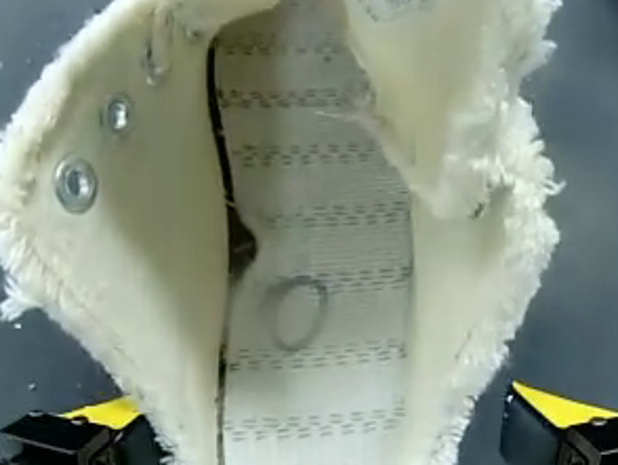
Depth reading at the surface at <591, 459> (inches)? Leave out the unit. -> 2.4
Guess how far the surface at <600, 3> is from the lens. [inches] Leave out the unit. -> 7.8
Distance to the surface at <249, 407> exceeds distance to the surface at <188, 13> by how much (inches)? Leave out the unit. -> 2.0
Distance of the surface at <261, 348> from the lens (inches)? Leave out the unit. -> 5.7
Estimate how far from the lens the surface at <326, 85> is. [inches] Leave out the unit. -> 6.9
